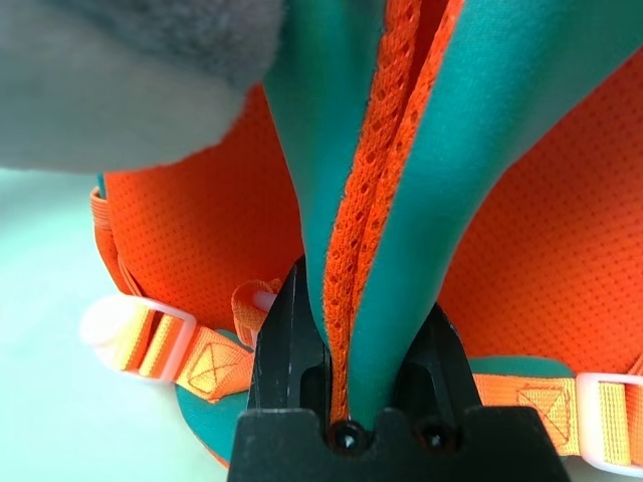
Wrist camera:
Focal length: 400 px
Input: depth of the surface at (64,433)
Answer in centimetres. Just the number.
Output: 17.5
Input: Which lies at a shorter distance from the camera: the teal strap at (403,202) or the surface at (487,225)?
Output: teal strap at (403,202)
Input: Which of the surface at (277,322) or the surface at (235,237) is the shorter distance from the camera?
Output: surface at (277,322)
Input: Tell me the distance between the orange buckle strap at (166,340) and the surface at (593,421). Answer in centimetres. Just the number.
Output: 14.2
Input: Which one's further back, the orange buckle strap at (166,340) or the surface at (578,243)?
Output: orange buckle strap at (166,340)
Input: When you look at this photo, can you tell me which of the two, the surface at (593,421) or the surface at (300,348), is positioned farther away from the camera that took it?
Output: surface at (593,421)
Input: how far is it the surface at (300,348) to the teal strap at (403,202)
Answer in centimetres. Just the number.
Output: 3.8
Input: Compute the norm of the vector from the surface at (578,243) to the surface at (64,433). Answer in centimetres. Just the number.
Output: 21.5
